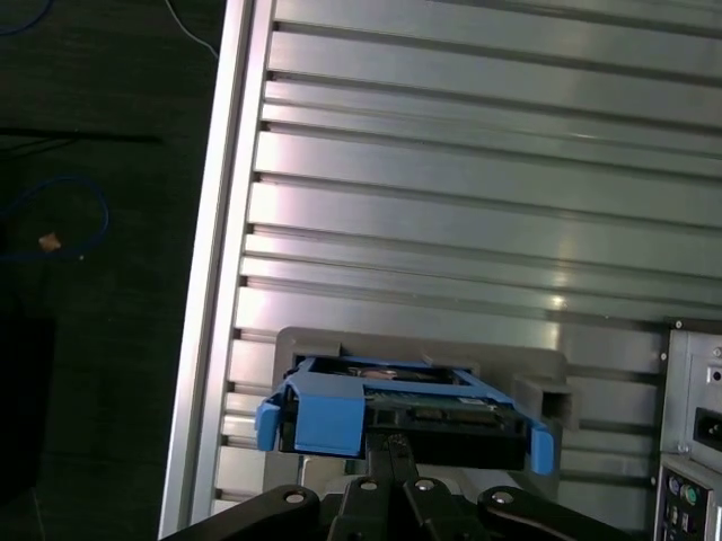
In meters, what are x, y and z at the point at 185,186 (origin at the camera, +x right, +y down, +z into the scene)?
(-0.450, -0.228, 1.138)

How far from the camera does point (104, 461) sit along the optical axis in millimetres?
1112

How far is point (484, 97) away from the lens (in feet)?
1.125

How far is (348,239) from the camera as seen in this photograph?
338 millimetres

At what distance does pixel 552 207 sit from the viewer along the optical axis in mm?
342

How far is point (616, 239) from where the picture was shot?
1.124ft

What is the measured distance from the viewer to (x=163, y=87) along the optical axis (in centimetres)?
115.0

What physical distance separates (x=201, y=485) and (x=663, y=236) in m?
0.401

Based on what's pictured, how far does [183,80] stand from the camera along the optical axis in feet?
3.779

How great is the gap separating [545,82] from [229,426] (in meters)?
0.356

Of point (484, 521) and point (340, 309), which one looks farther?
point (340, 309)

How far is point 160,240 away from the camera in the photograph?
1.132 m

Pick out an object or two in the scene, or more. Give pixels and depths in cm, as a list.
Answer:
- disk (396,405): 18.5 cm

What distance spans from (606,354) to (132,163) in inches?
46.00

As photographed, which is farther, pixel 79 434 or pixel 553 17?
pixel 79 434

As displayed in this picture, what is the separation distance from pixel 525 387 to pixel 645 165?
0.200 m

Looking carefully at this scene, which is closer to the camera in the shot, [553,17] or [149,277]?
[553,17]

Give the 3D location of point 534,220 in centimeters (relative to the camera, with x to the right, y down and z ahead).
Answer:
(13.3, -4.2, 34.1)
